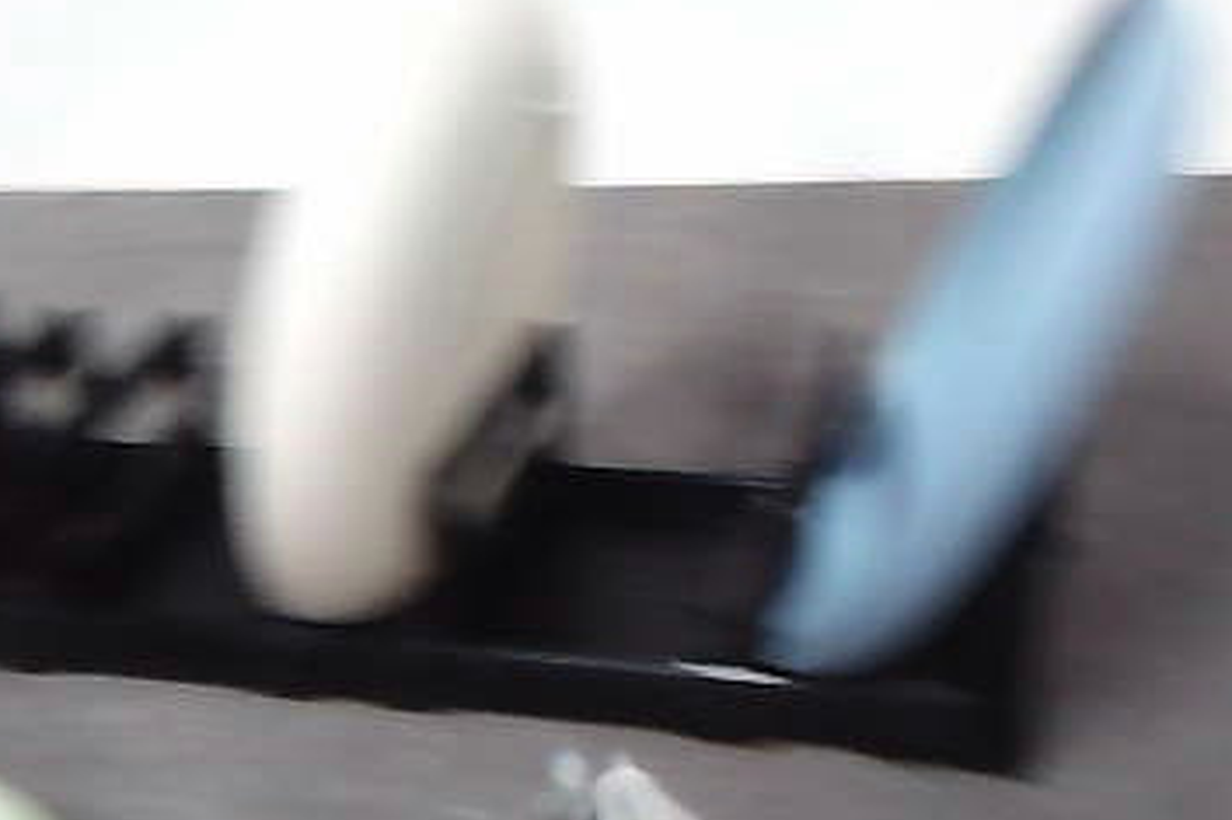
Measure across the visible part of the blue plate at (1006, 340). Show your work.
Real size ~ 17.9 cm
Edge pixels: (813, 671), (1189, 46)
Size in pixels = sqrt((1189 - 813)**2 + (671 - 46)**2) = 729 px
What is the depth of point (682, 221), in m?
0.767
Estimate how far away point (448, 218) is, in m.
0.405
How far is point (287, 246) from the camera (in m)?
0.375
